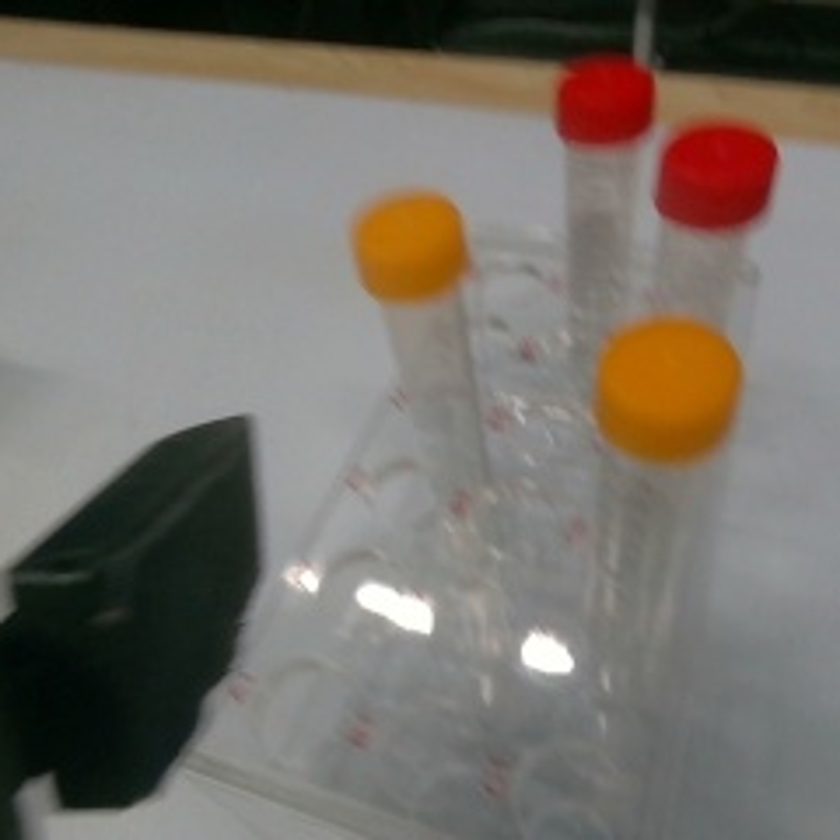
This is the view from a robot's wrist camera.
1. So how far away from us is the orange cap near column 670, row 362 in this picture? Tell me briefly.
The distance between the lens and the orange cap near column 670, row 362 is 10.8 cm.
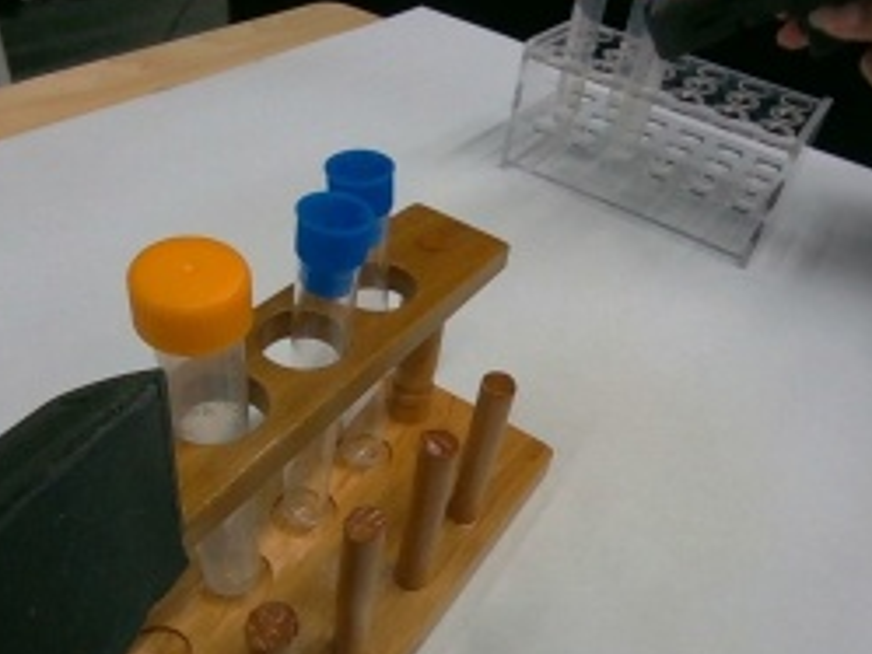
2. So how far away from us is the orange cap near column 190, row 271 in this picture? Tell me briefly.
The distance between the lens and the orange cap near column 190, row 271 is 13.1 cm.
